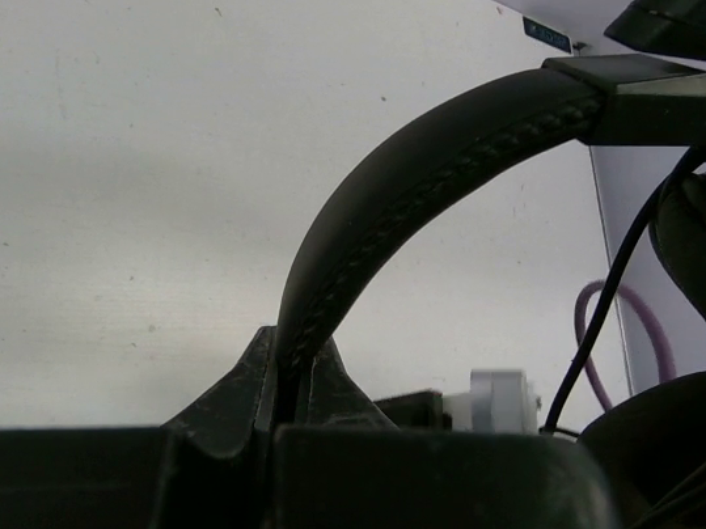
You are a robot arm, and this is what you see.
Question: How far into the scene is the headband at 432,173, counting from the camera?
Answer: 3.7 in

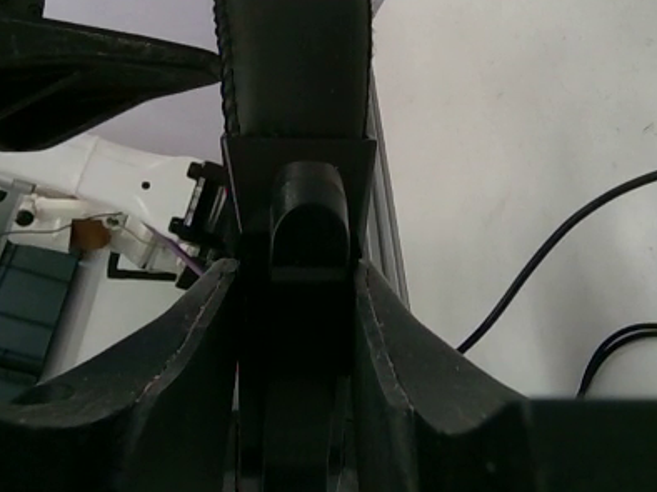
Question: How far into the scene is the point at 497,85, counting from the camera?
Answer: 17.2 in

